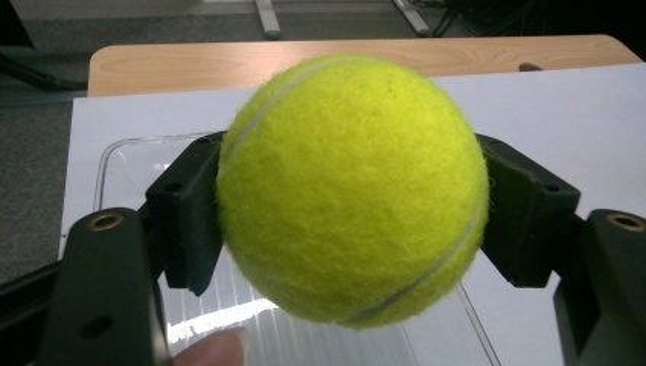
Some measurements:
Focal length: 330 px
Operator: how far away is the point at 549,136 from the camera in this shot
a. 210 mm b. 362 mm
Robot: b
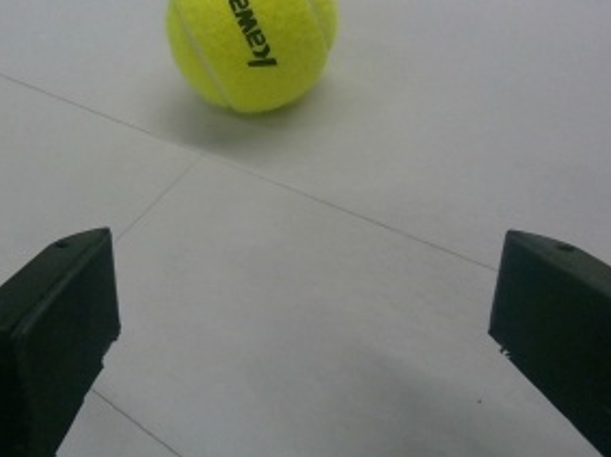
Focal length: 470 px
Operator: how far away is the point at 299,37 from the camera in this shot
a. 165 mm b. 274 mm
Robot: a
